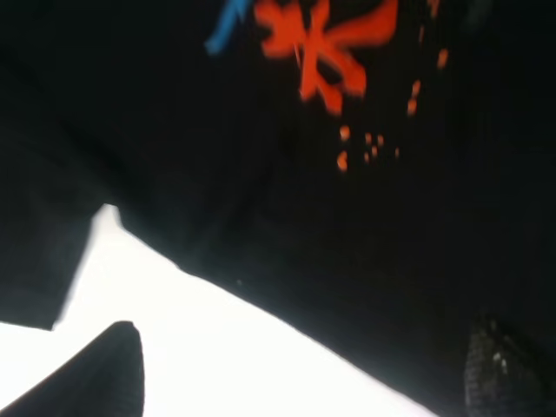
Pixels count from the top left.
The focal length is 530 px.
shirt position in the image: x=261, y=174
